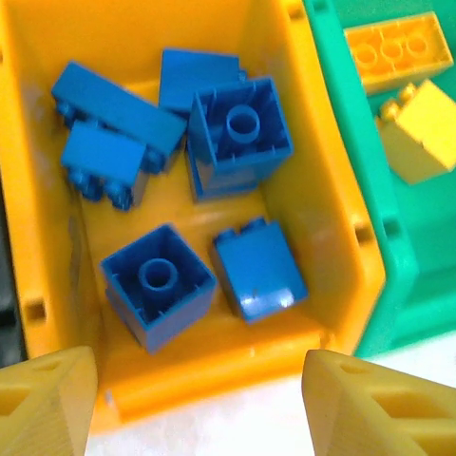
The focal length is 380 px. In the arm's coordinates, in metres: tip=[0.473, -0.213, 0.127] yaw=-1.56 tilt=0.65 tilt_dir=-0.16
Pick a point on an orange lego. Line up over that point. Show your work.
Orange lego: at (396, 52)
Spot straight below the gripper: (177, 337)
Error right in the picture ≈ 0.120 m
Error up in the picture ≈ 0.152 m
Picture right, in the arm's axes = (cos(yaw), sin(yaw)) = (cos(-1.56), sin(-1.56)) = (0.011, -1.000)
Picture up, in the arm's axes = (-sin(yaw), cos(yaw)) = (1.000, 0.011)
Move = error right × picture right + error up × picture up = 0.120 × (0.011, -1.000) + 0.152 × (1.000, 0.011) = (0.153, -0.118) m
Goal = tip + move = (0.473, -0.213) + (0.153, -0.118) = (0.626, -0.331) m
Length of the move = √(0.153² + (-0.118)²) = 0.193 m
Lined up already (within 0.02 m)? 0.193 ≥ 0.02, so no
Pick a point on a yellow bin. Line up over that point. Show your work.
Yellow bin: at (61, 233)
Spot straight below the gripper: (177, 337)
Error right in the picture ≈ -0.048 m
Error up in the picture ≈ 0.042 m
Picture right, in the arm's axes = (cos(yaw), sin(yaw)) = (cos(-1.56), sin(-1.56)) = (0.011, -1.000)
Picture up, in the arm's axes = (-sin(yaw), cos(yaw)) = (1.000, 0.011)
Move = error right × picture right + error up × picture up = -0.048 × (0.011, -1.000) + 0.042 × (1.000, 0.011) = (0.041, 0.048) m
Goal = tip + move = (0.473, -0.213) + (0.041, 0.048) = (0.514, -0.165) m
Length of the move = √(0.041² + 0.048²) = 0.063 m
Lined up already (within 0.02 m)? 0.063 ≥ 0.02, so no
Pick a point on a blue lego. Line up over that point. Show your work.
Blue lego: at (160, 290)
Spot straight below the gripper: (177, 337)
Error right in the picture ≈ -0.009 m
Error up in the picture ≈ 0.020 m
Picture right, in the arm's axes = (cos(yaw), sin(yaw)) = (cos(-1.56), sin(-1.56)) = (0.011, -1.000)
Picture up, in the arm's axes = (-sin(yaw), cos(yaw)) = (1.000, 0.011)
Move = error right × picture right + error up × picture up = -0.009 × (0.011, -1.000) + 0.020 × (1.000, 0.011) = (0.020, 0.009) m
Goal = tip + move = (0.473, -0.213) + (0.020, 0.009) = (0.493, -0.204) m
Length of the move = √(0.020² + 0.009²) = 0.022 m
Lined up already (within 0.02 m)? 0.022 ≥ 0.02, so no
